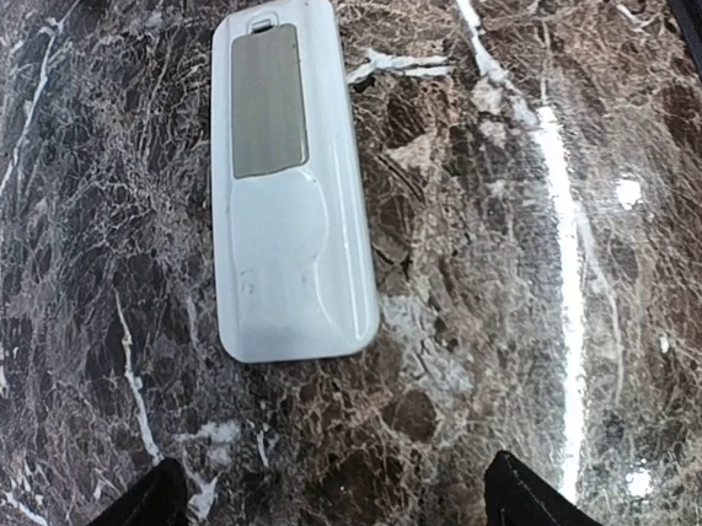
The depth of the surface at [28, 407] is 0.153 meters.
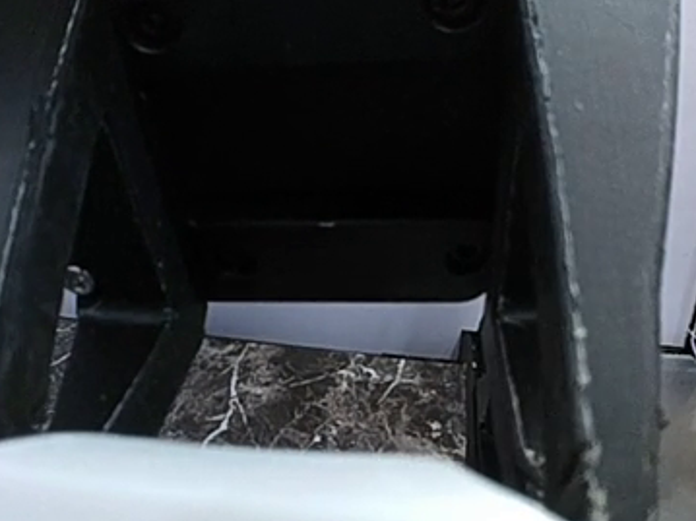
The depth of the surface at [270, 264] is 0.117 meters.
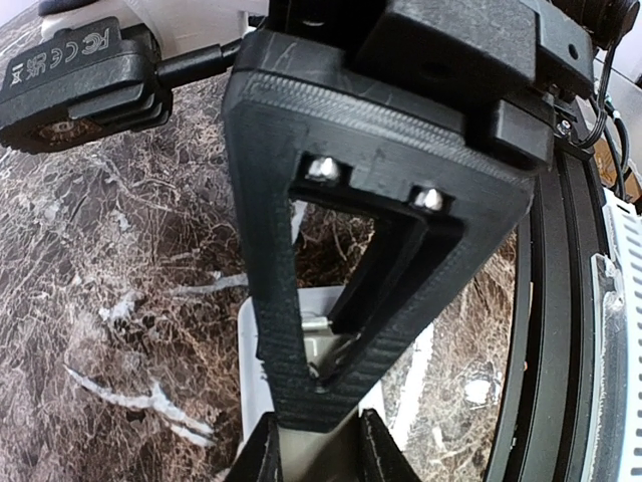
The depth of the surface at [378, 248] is 0.083 meters.
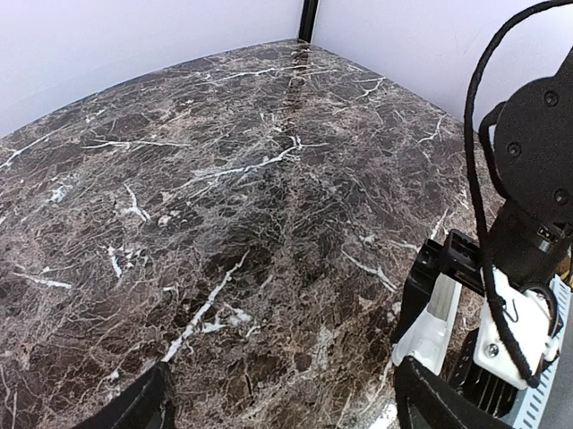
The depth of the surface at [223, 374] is 0.223 meters.
